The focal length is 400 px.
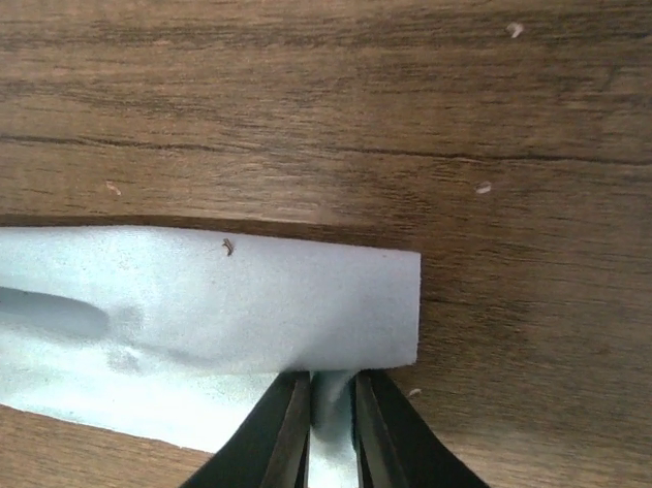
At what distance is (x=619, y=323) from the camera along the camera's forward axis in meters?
0.079

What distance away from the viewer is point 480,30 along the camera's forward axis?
0.070m

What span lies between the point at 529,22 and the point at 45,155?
0.109 metres

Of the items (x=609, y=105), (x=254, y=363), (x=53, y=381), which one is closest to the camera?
(x=609, y=105)

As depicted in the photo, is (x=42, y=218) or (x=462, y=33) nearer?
(x=462, y=33)

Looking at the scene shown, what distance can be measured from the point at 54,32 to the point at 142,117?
0.026 m

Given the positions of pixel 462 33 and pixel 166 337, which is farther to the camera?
pixel 166 337

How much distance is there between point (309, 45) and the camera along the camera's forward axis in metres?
0.077

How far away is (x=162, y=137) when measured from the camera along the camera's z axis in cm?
9.0

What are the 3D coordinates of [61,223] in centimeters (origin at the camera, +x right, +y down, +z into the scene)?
(-6.9, -0.5, 10.4)

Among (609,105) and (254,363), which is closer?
(609,105)

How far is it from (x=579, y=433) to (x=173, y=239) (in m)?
0.101

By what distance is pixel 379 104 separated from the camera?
0.253ft

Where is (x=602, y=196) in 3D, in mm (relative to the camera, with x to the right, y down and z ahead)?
(51, -9, 73)

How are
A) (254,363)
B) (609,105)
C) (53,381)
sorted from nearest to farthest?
(609,105) → (254,363) → (53,381)

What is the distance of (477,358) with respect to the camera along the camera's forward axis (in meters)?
0.088

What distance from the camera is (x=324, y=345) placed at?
0.087 meters

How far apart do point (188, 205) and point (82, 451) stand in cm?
9.7

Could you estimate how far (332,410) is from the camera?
9.2cm

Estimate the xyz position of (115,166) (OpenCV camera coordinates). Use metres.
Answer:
(-0.050, -0.018, 0.095)

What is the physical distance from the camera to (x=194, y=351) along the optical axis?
0.098 m

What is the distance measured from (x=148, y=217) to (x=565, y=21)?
0.093 meters
